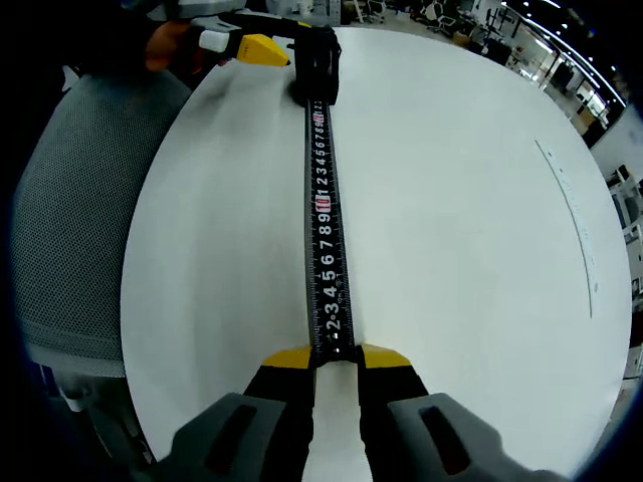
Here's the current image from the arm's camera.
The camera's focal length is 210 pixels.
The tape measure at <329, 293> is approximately 2.4 centimeters in width.
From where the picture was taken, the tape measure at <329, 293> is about 12.1 centimeters away.
